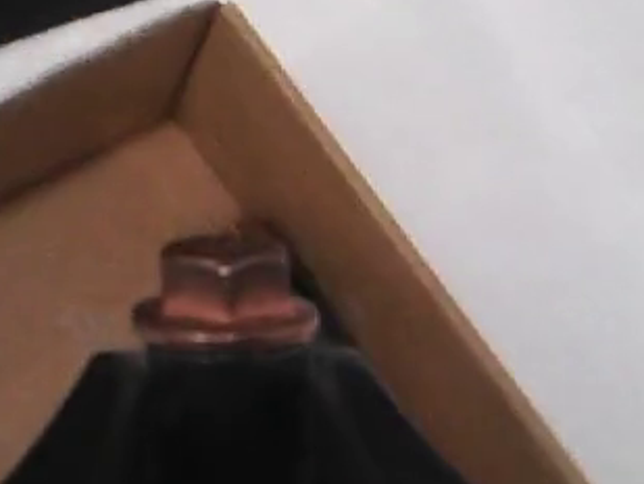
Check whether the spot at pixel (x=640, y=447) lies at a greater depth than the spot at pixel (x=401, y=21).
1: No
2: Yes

1

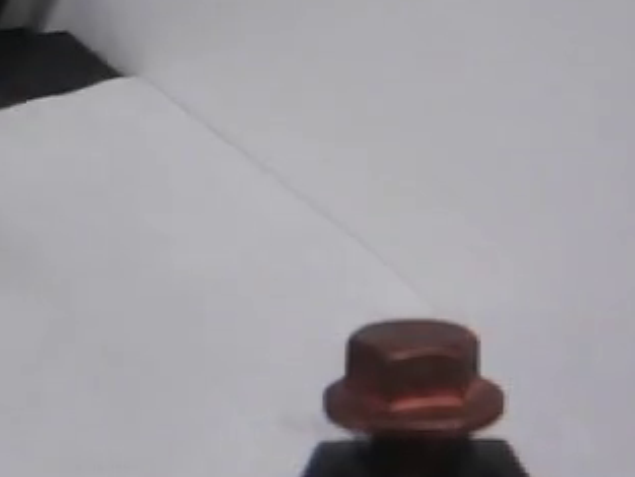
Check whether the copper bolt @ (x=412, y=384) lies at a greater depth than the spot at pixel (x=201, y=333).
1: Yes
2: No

2

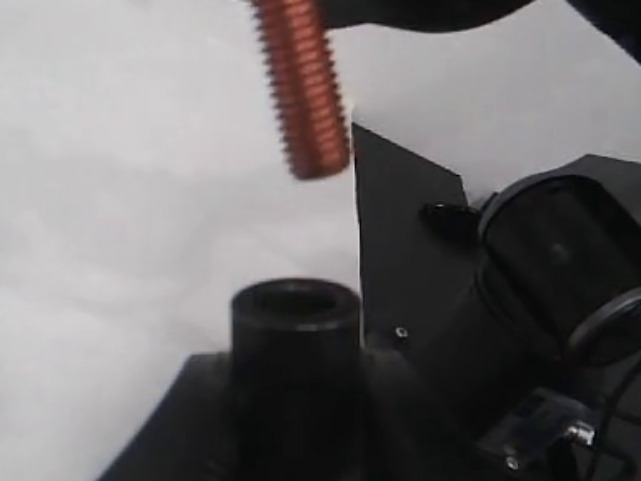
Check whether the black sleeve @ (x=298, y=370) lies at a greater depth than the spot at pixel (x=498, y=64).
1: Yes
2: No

2

